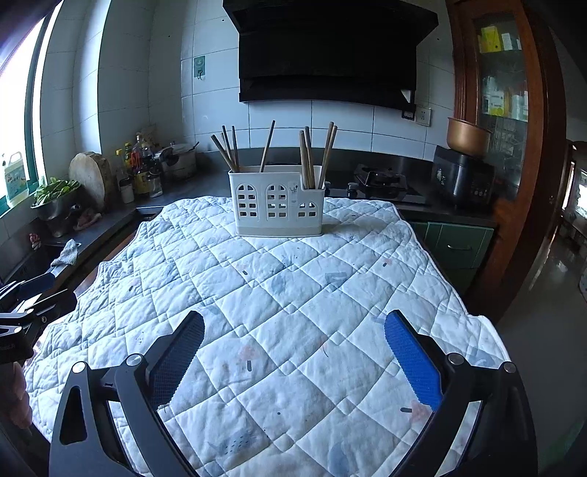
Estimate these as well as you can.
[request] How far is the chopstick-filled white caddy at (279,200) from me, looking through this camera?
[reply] 44.2 cm
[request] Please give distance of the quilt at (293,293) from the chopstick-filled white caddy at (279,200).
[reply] 19.6 cm
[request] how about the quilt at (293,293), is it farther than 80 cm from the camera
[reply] No
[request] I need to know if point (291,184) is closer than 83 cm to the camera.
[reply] Yes
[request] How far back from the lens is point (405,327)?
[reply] 9.0 cm
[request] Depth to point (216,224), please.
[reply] 54.1 cm
